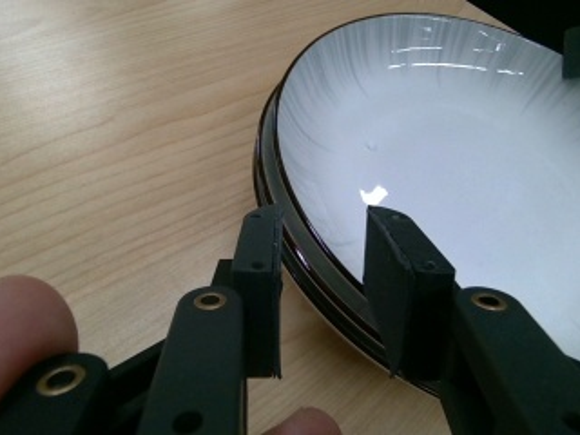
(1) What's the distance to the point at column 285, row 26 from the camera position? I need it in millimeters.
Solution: 273mm.
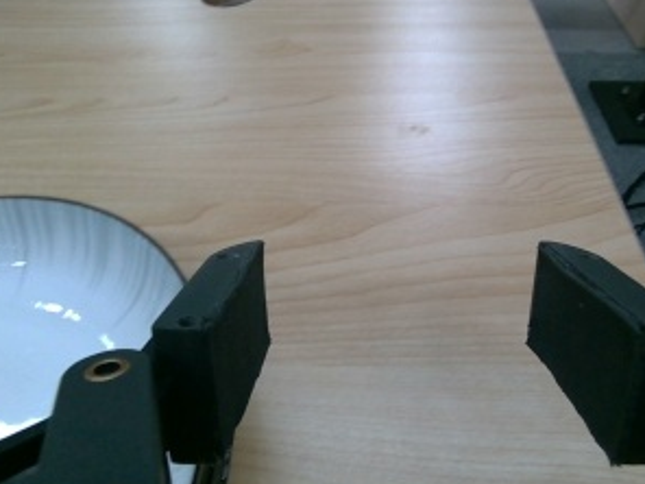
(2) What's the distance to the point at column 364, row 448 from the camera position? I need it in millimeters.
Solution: 157mm.
